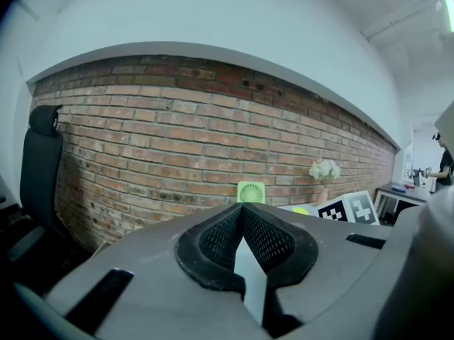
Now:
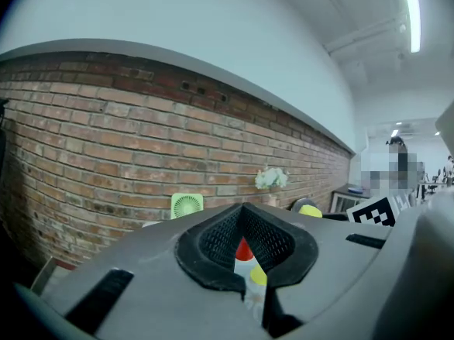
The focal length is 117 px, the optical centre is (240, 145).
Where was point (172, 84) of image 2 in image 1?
[233, 82]
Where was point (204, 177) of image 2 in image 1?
[265, 167]
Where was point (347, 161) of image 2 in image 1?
[392, 157]
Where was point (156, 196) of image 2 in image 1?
[222, 184]
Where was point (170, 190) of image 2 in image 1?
[236, 179]
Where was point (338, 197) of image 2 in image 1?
[382, 194]
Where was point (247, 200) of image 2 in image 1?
[300, 190]
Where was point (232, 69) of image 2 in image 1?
[290, 66]
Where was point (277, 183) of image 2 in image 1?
[332, 174]
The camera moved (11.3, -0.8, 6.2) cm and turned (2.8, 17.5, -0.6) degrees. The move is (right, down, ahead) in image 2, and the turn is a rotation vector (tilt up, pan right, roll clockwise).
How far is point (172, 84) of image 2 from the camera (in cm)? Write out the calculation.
Match in image 1: (233, 82)
Lens distortion: too large to triangulate
Depth by eye: about 44.6 cm
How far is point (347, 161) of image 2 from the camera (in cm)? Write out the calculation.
Match in image 1: (392, 157)
Lens distortion: too large to triangulate
Depth by eye: about 188.5 cm
